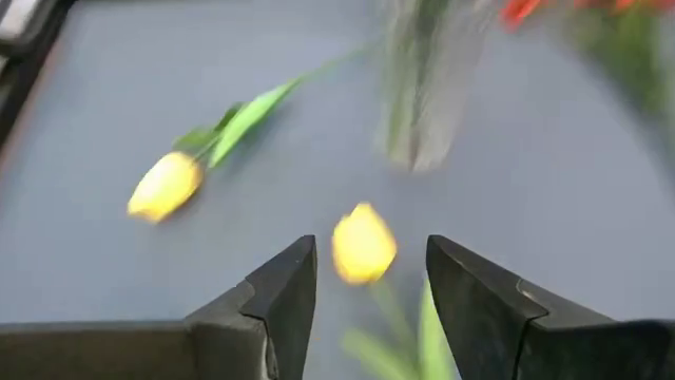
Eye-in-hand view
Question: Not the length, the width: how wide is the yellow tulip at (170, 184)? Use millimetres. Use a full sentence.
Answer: To grasp the yellow tulip at (170, 184), the gripper must open about 32 mm.

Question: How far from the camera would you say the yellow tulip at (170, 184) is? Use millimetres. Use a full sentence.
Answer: Looking through the camera, the yellow tulip at (170, 184) is about 249 mm away.

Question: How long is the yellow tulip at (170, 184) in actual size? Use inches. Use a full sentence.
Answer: The real-world length of the yellow tulip at (170, 184) comes to approximately 2.2 in.

